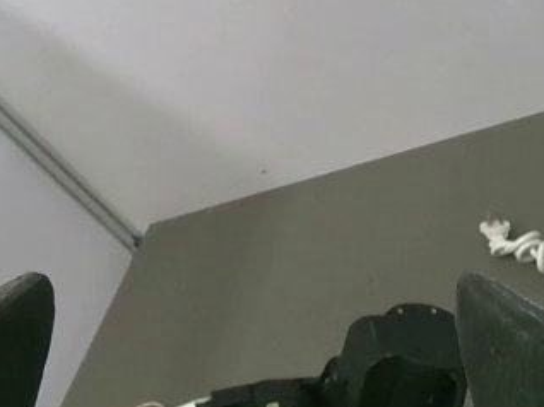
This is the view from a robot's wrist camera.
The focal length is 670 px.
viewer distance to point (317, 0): 32 in.
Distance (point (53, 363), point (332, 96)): 24 in.
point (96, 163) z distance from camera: 45 in.
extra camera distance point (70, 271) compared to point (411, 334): 30 in.
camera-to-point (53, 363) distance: 43 in.
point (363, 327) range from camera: 15 in.
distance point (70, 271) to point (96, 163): 7 in.
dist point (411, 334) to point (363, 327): 1 in.
